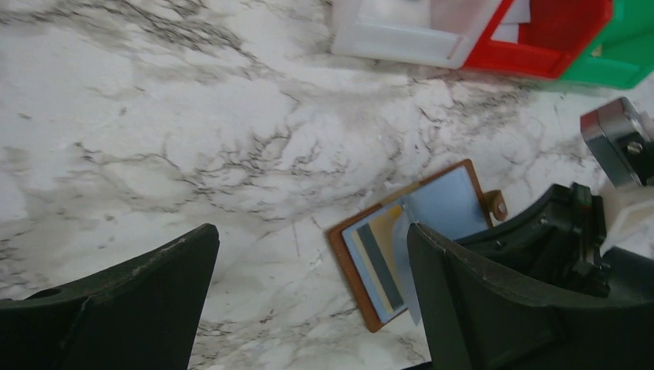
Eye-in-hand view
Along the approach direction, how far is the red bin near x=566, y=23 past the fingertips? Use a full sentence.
Counting only the direction the gripper points, the red bin is ahead of the jaw tips by 0.240 metres.
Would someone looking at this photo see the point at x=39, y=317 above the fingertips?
No.
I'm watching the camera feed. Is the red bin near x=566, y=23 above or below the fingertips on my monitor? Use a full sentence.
In the shot, the red bin near x=566, y=23 is above the fingertips.
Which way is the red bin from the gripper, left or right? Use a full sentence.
To reach the red bin, the hand has to go right.
